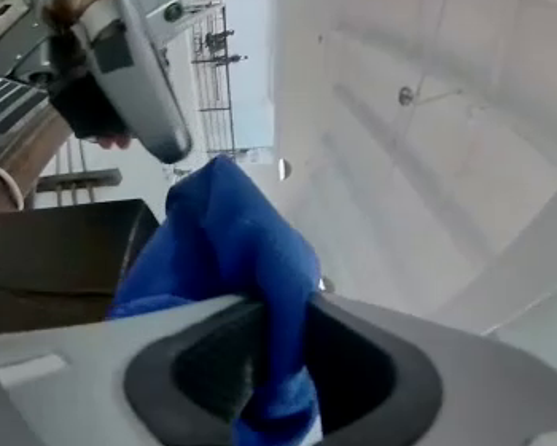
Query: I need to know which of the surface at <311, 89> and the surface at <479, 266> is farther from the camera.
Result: The surface at <311, 89>.
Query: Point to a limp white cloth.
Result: No limp white cloth in view.
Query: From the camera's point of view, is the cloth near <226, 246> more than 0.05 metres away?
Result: Yes.
